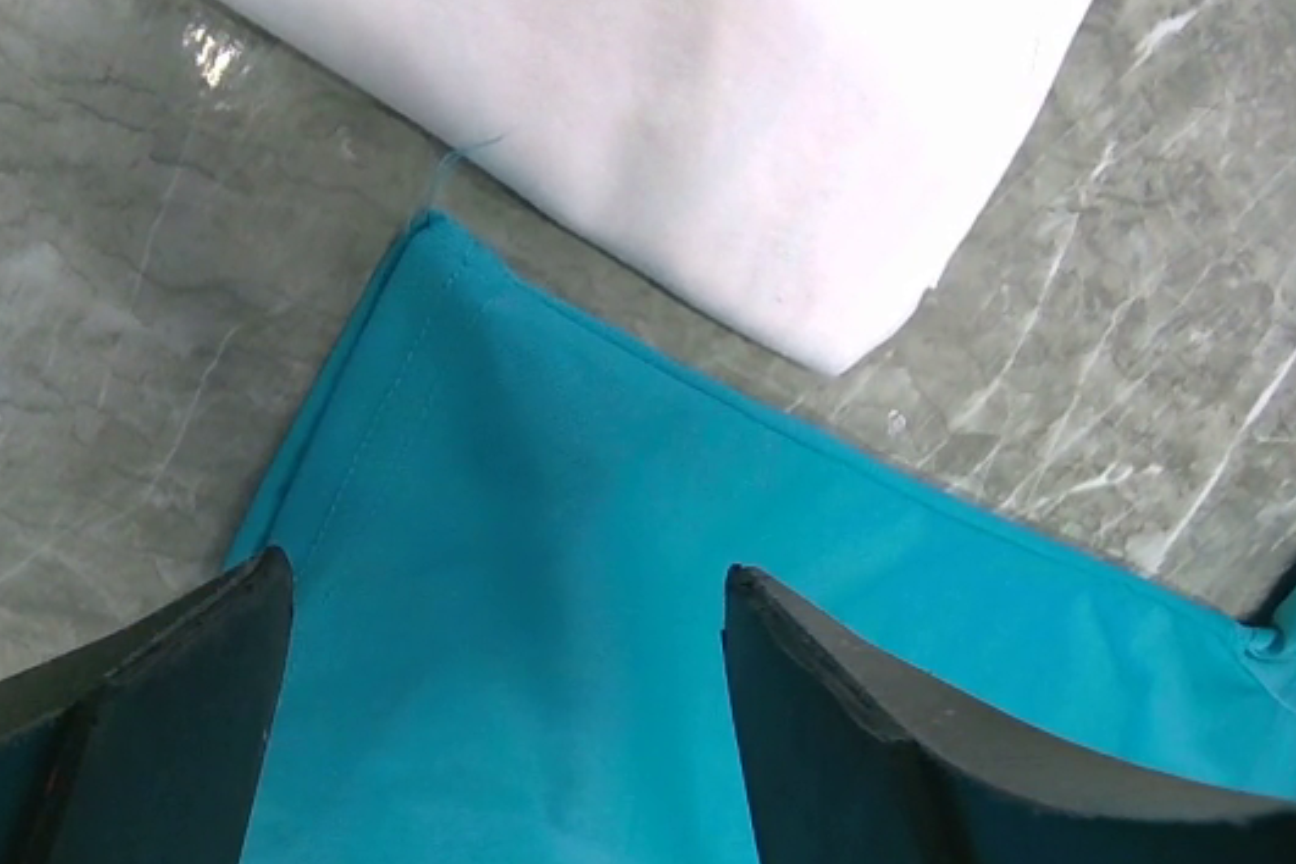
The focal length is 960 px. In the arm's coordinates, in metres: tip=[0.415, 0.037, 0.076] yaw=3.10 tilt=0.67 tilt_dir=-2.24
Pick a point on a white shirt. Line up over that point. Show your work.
White shirt: at (669, 74)
Spot straight below the gripper: (393, 459)
Error right in the image ~ 0.048 m
Error up in the image ~ 0.076 m
Image right, in the arm's axes = (cos(yaw), sin(yaw)) = (cos(3.10), sin(3.10)) = (-0.999, 0.042)
Image up, in the arm's axes = (-sin(yaw), cos(yaw)) = (-0.042, -0.999)
Move = error right * image right + error up * image up = 0.048 * (-0.999, 0.042) + 0.076 * (-0.042, -0.999) = (-0.051, -0.074) m
Target = tip + move = (0.415, 0.037) + (-0.051, -0.074) = (0.364, -0.037) m
Distance to move = sqrt((-0.051)**2 + (-0.074)**2) = 0.090 m
Lined up already (within 0.02 m)? 0.090 >= 0.02, so no
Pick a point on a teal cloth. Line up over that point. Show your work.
Teal cloth: at (547, 611)
Spot straight below the gripper: (393, 459)
Error right in the image ~ 0.037 m
Error up in the image ~ -0.045 m
Image right, in the arm's axes = (cos(yaw), sin(yaw)) = (cos(3.10), sin(3.10)) = (-0.999, 0.042)
Image up, in the arm's axes = (-sin(yaw), cos(yaw)) = (-0.042, -0.999)
Move = error right * image right + error up * image up = 0.037 * (-0.999, 0.042) + (-0.045) * (-0.042, -0.999) = (-0.035, 0.047) m
Target = tip + move = (0.415, 0.037) + (-0.035, 0.047) = (0.380, 0.084) m
Distance to move = sqrt((-0.035)**2 + 0.047**2) = 0.059 m
Lined up already (within 0.02 m)? 0.059 >= 0.02, so no
